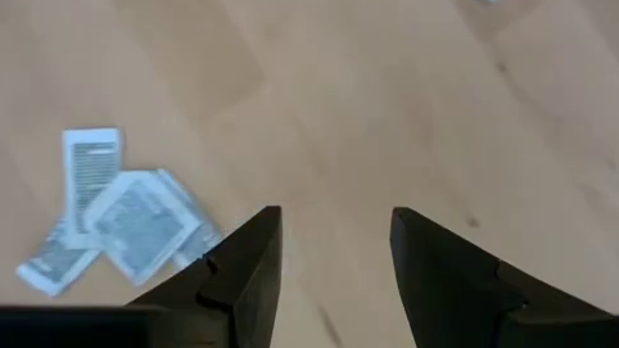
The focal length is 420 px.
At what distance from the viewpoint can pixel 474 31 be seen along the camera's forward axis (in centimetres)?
19.1

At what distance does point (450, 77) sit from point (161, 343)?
183mm

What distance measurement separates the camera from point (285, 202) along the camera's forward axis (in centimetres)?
20.4

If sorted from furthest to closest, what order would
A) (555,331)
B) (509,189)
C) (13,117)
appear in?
(13,117) → (509,189) → (555,331)

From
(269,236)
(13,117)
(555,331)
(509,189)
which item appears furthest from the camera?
(13,117)

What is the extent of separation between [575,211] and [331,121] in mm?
117

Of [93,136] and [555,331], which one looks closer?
[555,331]

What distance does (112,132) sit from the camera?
21.0 centimetres

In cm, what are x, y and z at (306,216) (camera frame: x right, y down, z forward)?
(-0.2, 2.0, 20.1)

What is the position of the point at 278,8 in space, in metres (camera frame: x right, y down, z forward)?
(-0.015, -0.080, 0.197)

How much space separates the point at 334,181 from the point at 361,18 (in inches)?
3.08

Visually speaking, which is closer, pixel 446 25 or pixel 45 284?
pixel 446 25

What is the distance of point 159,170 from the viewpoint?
210 millimetres

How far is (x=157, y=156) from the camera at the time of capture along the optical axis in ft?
0.688

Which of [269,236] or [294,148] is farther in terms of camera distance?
[294,148]

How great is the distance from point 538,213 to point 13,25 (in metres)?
0.277

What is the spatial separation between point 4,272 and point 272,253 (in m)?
0.212

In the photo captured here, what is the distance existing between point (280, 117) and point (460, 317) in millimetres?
146

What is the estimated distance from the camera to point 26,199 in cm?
21.8

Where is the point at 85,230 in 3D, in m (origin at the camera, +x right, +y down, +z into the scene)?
(-0.118, 0.030, 0.216)

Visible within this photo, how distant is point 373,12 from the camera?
0.194 m

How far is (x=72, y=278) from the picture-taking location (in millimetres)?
220

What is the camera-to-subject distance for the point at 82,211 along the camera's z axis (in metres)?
0.215
